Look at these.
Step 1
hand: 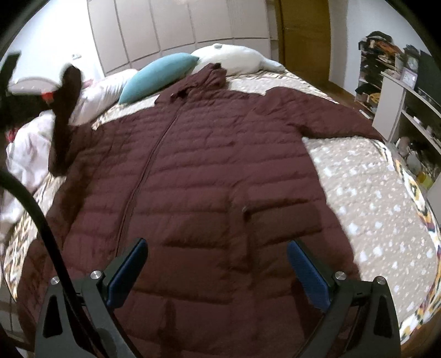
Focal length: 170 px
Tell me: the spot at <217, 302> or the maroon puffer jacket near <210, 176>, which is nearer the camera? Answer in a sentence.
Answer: Of the two, the spot at <217, 302> and the maroon puffer jacket near <210, 176>, the one nearest the camera is the spot at <217, 302>.
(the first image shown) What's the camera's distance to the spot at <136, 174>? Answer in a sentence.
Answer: The scene depth at the spot at <136, 174> is 245mm.
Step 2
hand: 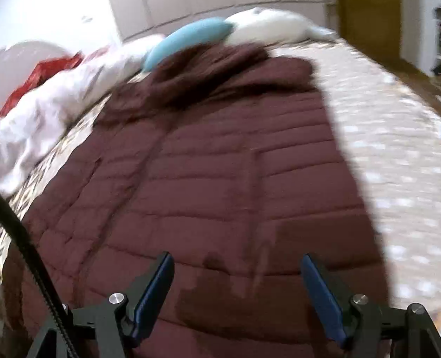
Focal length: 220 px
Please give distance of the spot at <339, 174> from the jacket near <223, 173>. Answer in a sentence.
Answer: Measured point to point, the spot at <339, 174> and the jacket near <223, 173> are 114mm apart.
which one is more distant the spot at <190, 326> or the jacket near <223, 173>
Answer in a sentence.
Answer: Checking the spot at <190, 326> against the jacket near <223, 173>, the farther from the camera turns out to be the jacket near <223, 173>.
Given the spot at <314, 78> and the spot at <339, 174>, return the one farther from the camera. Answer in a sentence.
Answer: Of the spot at <314, 78> and the spot at <339, 174>, the one with the larger depth is the spot at <314, 78>.
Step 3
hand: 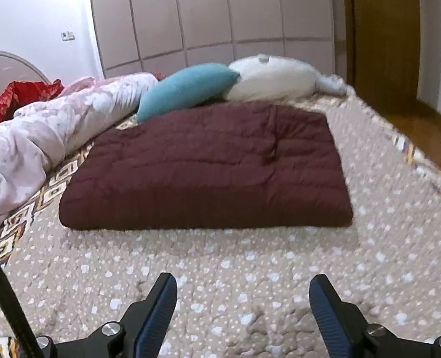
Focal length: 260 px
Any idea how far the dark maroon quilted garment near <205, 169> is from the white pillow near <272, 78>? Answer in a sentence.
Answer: The dark maroon quilted garment near <205, 169> and the white pillow near <272, 78> sit about 709mm from each other.
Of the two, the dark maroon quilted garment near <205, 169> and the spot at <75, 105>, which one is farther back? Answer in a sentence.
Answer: Measured from the camera, the farther of the dark maroon quilted garment near <205, 169> and the spot at <75, 105> is the spot at <75, 105>.
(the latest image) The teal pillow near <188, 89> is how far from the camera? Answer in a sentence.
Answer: Measured from the camera, the teal pillow near <188, 89> is 948mm away.
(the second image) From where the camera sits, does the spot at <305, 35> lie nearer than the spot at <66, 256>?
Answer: nope
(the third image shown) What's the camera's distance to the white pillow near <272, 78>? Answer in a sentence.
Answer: From the lens, the white pillow near <272, 78> is about 934mm away.
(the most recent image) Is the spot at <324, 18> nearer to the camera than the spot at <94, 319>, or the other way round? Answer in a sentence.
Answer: Out of the spot at <94, 319> and the spot at <324, 18>, closest to the camera is the spot at <94, 319>.
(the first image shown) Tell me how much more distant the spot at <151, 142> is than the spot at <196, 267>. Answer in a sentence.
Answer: Seen from the camera, the spot at <151, 142> lies further off than the spot at <196, 267> by about 165mm.
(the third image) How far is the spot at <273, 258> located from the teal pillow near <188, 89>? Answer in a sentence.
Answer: A string stretched from the spot at <273, 258> to the teal pillow near <188, 89> would measure 801mm.
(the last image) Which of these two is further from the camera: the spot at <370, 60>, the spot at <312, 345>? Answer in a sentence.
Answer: When the spot at <370, 60> and the spot at <312, 345> are compared by camera distance, the farther is the spot at <370, 60>.
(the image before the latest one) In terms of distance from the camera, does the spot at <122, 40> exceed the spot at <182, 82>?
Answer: yep
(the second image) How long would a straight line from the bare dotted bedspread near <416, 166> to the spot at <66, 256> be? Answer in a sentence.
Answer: Measured point to point, the bare dotted bedspread near <416, 166> and the spot at <66, 256> are 430mm apart.
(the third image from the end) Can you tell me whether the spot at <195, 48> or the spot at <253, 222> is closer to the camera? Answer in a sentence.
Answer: Comparing the spot at <195, 48> and the spot at <253, 222>, the smaller distance from the camera belongs to the spot at <253, 222>.
